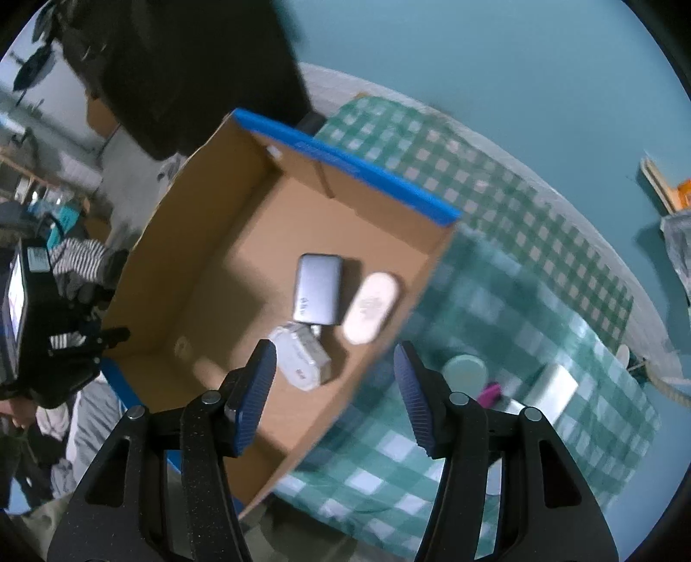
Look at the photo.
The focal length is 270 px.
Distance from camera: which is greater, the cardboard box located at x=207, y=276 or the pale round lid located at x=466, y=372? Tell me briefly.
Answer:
Looks like the cardboard box.
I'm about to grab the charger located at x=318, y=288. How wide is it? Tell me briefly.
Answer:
About 1.7 inches across.
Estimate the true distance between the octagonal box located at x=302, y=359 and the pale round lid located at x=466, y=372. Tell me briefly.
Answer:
roughly 5.6 inches
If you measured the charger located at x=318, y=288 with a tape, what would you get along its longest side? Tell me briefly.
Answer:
2.6 inches.
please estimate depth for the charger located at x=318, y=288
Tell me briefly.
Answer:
9.4 inches or so.
